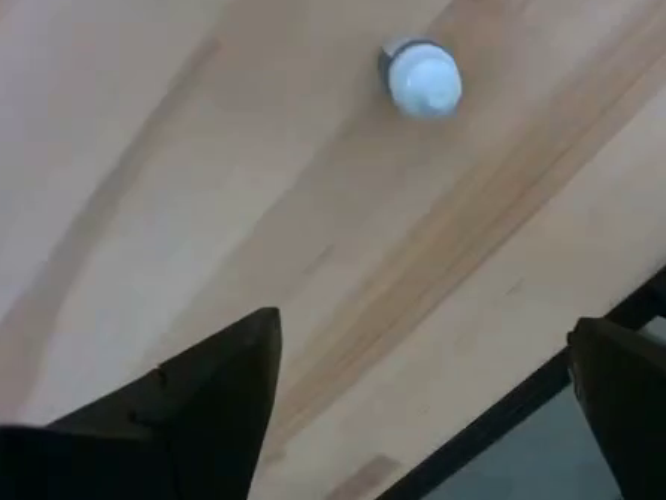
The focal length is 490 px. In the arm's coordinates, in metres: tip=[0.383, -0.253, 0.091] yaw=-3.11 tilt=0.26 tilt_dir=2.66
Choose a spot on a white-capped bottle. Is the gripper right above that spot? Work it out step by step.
White-capped bottle: pixel (424, 78)
Spot straight below the gripper: (370, 209)
Error right in the image ≈ 0.007 m
Error up in the image ≈ 0.050 m
Image right, in the arm's axes = (cos(yaw), sin(yaw)) = (cos(-3.11), sin(-3.11)) = (-1.000, -0.032)
Image up, in the arm's axes = (-sin(yaw), cos(yaw)) = (0.032, -1.000)
Move = error right · image right + error up · image up = 0.007 · (-1.000, -0.032) + 0.050 · (0.032, -1.000) = (-0.005, -0.050) m
Target = tip + move = (0.383, -0.253) + (-0.005, -0.050) = (0.378, -0.303) m
Length of the move = √((-0.005)² + (-0.050)²) = 0.050 m
Lined up (within 0.02 m)? 0.050 ≥ 0.02, so no
